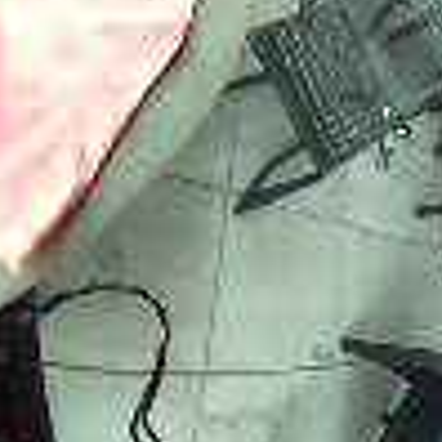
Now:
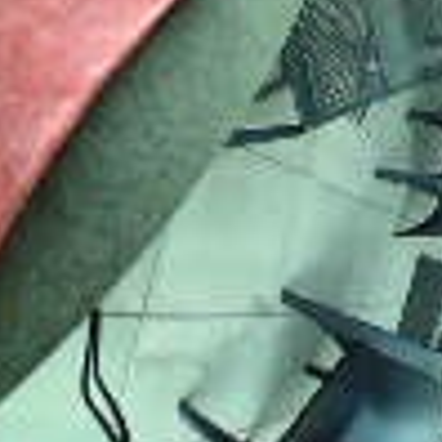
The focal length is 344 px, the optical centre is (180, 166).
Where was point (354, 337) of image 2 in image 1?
[416, 364]
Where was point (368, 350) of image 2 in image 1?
[434, 375]
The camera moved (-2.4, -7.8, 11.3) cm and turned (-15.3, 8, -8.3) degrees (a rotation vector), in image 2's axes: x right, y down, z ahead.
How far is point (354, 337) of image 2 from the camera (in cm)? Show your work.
Same point in image 1: (416, 364)
Lens distortion: too large to triangulate
Depth by eye ~ 87.2 cm
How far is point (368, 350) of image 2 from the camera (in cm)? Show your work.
Same point in image 1: (434, 375)
Lens distortion: too large to triangulate
Depth by eye ~ 86.3 cm
